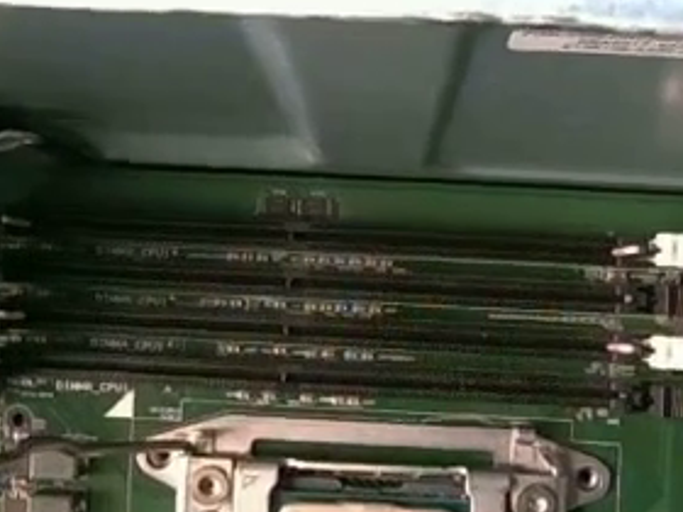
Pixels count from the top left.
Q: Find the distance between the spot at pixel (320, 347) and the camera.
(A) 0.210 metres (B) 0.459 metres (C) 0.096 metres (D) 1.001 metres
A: (A) 0.210 metres
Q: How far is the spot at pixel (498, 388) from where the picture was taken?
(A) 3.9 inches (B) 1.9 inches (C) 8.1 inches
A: (C) 8.1 inches
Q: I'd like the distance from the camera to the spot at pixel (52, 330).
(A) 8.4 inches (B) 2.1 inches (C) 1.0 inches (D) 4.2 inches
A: (A) 8.4 inches
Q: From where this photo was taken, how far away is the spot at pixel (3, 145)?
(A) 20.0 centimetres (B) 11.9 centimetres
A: (A) 20.0 centimetres
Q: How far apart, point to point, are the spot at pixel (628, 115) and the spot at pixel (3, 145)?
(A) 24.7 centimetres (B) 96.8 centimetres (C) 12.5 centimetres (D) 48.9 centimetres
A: (C) 12.5 centimetres
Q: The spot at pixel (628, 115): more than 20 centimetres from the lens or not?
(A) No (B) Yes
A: (A) No
